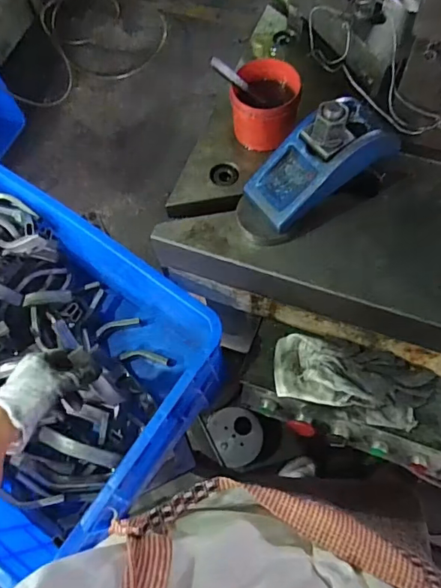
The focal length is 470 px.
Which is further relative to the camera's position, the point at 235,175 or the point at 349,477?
the point at 349,477

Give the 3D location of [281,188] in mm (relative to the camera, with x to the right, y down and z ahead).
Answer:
(65, -112, 499)

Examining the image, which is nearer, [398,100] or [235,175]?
[398,100]

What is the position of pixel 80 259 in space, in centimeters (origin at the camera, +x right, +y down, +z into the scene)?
(-22.5, -5.6, 75.8)

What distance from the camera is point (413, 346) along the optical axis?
53.5 cm

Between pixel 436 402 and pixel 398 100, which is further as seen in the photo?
pixel 436 402

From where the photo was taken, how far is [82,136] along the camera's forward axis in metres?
1.779

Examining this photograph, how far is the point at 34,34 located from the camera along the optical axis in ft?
6.330

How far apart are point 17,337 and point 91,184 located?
1081mm

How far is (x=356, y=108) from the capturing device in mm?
497

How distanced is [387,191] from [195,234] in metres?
0.223

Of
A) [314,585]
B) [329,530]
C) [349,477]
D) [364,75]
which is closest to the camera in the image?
[314,585]

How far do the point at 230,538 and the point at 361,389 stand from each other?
0.355 metres

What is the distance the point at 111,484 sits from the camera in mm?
495

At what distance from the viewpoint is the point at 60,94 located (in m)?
1.835

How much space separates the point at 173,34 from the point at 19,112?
70.7 centimetres

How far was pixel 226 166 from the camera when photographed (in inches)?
22.30

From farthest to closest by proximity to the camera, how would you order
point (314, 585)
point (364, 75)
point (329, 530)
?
point (364, 75), point (329, 530), point (314, 585)

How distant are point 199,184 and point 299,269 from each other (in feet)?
0.510

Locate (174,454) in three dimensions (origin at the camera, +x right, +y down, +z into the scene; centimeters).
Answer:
(-6.8, 23.6, 69.4)

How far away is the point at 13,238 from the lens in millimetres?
672

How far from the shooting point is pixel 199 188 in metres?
0.551

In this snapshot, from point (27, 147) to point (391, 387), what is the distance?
5.309 ft
